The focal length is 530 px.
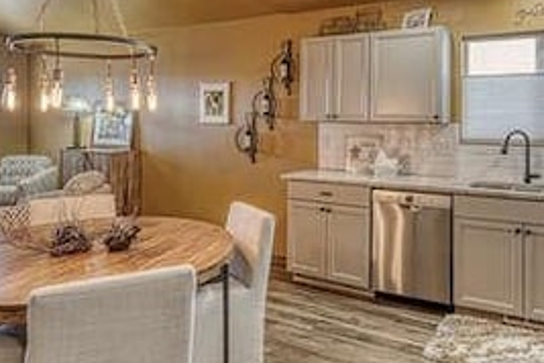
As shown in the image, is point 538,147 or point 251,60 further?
point 251,60

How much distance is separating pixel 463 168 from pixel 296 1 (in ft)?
6.87

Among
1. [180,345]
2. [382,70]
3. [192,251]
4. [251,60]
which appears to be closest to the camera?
[180,345]

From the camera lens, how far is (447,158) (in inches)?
169

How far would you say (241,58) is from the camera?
5.67 m

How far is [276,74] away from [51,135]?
13.8 feet

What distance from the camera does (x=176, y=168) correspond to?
6441 mm

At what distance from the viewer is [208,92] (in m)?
5.98

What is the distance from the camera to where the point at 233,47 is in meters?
5.73

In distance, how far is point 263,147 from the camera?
5.57 metres

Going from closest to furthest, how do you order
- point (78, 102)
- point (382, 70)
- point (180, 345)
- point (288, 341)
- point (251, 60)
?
point (180, 345), point (288, 341), point (382, 70), point (251, 60), point (78, 102)

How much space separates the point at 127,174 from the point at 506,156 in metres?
4.37

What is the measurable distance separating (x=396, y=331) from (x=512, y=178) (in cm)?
149

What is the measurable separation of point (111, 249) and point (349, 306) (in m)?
2.15

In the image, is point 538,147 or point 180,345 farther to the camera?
point 538,147

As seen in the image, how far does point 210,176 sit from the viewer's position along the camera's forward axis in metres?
6.10

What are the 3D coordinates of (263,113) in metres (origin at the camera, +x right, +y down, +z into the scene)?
(-0.05, -0.74, 5.49)

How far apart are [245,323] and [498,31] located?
2.91 metres

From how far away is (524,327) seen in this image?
11.4 feet

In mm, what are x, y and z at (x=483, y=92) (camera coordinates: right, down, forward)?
(1724, -725, 4048)

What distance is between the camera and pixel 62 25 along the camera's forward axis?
6.87m

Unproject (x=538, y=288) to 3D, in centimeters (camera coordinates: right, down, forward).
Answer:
(176, 68, 339)

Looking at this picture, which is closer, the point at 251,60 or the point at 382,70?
the point at 382,70
